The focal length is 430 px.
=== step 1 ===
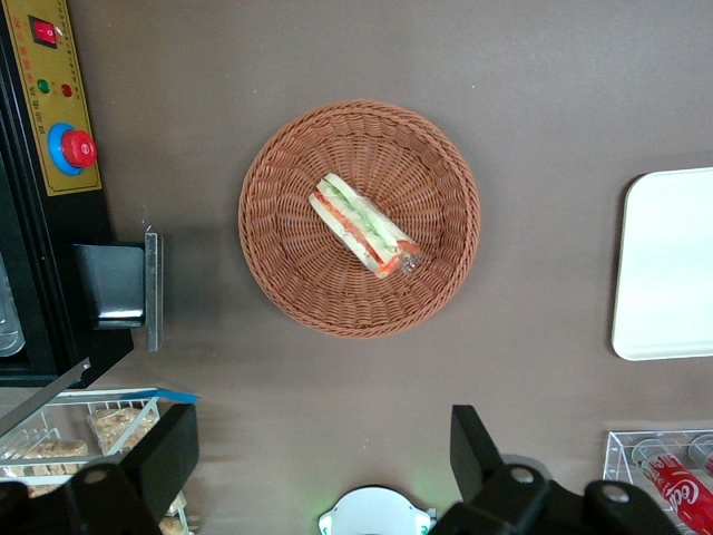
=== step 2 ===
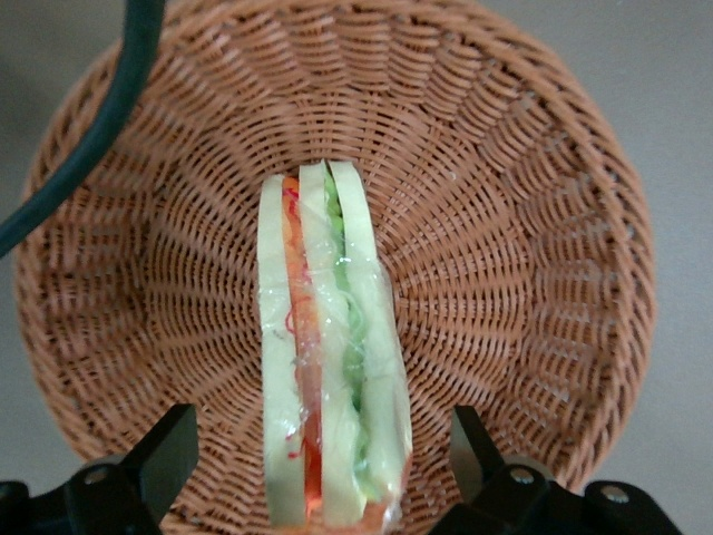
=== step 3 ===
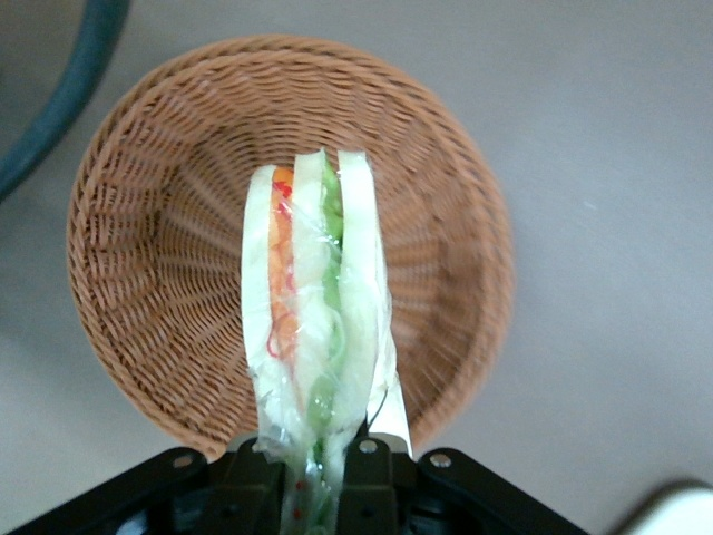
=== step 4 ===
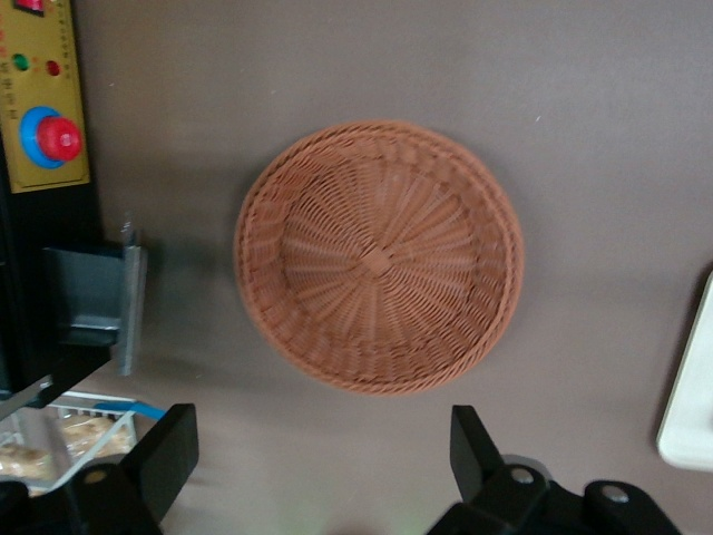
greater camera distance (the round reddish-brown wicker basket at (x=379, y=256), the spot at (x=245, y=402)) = the spot at (x=245, y=402)
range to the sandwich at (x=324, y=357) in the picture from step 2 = 15.5 cm
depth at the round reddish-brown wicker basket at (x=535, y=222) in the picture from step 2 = 21.2 cm
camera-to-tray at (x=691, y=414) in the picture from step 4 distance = 49.2 cm
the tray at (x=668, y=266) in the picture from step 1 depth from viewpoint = 57.5 cm
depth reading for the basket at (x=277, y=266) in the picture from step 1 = 56.8 cm
